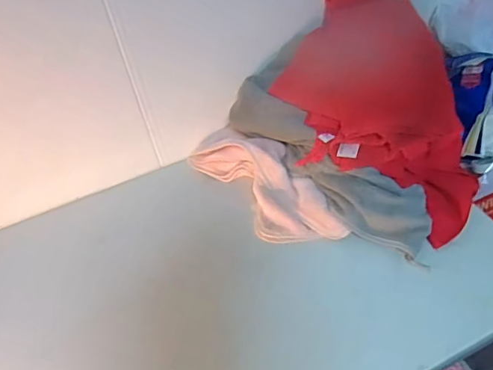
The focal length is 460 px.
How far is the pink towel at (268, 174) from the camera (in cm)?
71.7
